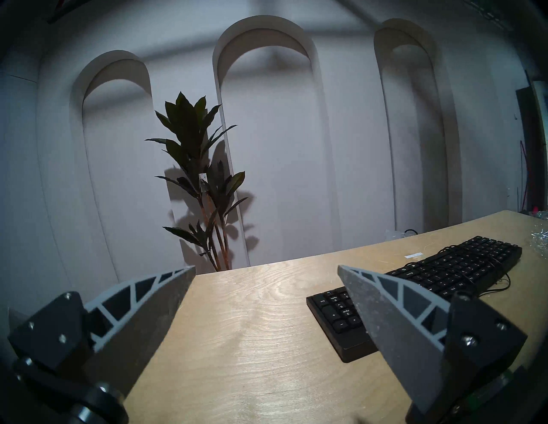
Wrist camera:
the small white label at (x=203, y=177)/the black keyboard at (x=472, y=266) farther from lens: The small white label
